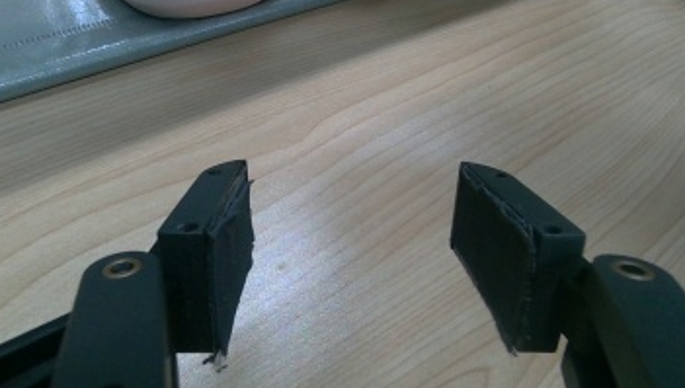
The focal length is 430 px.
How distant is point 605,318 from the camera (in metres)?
0.065

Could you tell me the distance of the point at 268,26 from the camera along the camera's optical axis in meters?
0.232

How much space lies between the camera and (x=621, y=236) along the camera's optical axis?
209 millimetres

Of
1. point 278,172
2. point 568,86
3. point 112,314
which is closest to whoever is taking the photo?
point 112,314

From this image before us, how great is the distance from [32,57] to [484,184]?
0.196m

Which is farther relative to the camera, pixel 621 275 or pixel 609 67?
pixel 609 67

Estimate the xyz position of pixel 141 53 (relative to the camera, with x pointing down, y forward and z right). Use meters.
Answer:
(-0.067, 0.198, -0.096)

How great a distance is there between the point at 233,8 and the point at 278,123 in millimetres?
67

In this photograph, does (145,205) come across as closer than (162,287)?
No

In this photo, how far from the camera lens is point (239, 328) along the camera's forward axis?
0.147 metres

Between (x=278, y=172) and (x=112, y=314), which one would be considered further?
(x=278, y=172)

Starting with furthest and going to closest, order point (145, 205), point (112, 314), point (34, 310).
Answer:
point (145, 205) > point (34, 310) > point (112, 314)

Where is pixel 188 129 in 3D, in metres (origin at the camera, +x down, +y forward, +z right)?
(-0.029, 0.185, -0.069)

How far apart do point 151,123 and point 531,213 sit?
15.9cm

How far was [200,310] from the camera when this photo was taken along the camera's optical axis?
80 mm

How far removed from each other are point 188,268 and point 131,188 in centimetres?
10.5

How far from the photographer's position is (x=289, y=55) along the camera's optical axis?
224mm

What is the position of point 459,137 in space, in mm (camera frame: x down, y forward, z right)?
(-29, 220, 60)

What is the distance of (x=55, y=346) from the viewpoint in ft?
0.221

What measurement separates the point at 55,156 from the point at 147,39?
0.237ft

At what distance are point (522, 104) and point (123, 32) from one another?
21.3cm

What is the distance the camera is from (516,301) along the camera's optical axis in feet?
0.276

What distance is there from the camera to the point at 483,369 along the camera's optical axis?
159 mm
